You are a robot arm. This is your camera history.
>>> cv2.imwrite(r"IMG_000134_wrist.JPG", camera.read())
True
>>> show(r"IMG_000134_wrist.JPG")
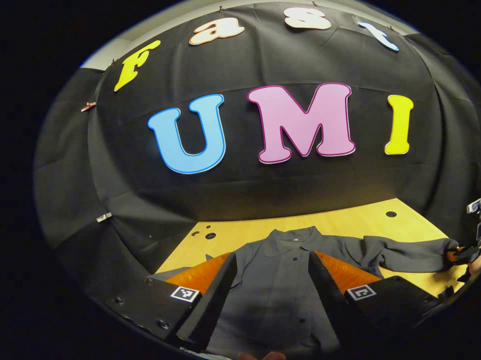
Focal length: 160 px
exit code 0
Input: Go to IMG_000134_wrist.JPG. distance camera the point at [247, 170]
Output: approximately 59.7 centimeters
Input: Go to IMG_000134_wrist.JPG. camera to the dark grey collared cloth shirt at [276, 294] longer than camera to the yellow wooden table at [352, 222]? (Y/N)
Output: N
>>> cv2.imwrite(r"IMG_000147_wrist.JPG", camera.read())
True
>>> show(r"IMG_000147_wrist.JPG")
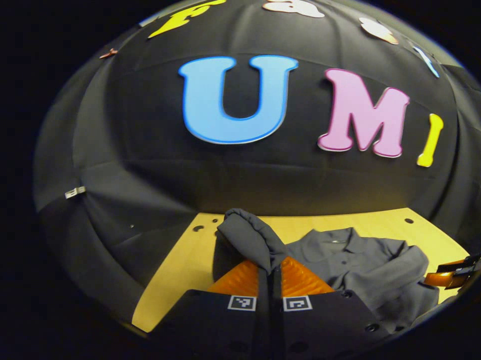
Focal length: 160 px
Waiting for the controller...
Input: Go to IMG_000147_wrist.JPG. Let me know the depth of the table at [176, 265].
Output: approximately 37.5 centimeters
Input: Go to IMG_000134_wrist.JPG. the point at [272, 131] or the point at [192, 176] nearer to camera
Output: the point at [272, 131]
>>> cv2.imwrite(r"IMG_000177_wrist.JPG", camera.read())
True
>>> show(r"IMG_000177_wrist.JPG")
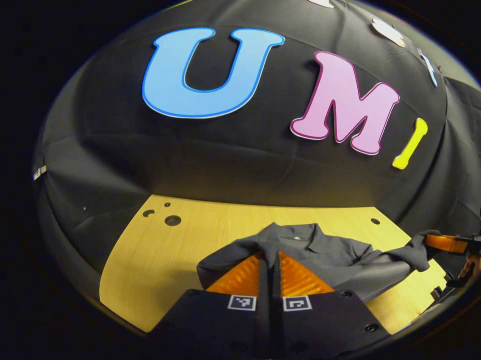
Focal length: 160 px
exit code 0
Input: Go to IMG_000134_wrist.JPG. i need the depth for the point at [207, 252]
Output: approximately 57.9 centimeters
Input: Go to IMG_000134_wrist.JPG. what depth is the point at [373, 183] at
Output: approximately 50.6 centimeters
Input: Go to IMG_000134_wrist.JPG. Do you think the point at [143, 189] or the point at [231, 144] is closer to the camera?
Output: the point at [231, 144]
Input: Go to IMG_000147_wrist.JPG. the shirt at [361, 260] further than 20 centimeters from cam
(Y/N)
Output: Y
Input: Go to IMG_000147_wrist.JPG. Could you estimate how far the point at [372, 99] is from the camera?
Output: approximately 30.5 centimeters
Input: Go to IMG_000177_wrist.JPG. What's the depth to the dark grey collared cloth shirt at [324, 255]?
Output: approximately 36.8 centimeters
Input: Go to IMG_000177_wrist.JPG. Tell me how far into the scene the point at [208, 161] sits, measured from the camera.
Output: approximately 44.5 centimeters
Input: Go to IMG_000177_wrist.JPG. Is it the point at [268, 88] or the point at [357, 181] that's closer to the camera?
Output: the point at [268, 88]
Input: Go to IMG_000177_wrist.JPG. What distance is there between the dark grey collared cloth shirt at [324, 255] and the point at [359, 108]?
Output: approximately 50.7 centimeters
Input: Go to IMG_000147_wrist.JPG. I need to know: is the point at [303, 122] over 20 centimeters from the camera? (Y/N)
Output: Y
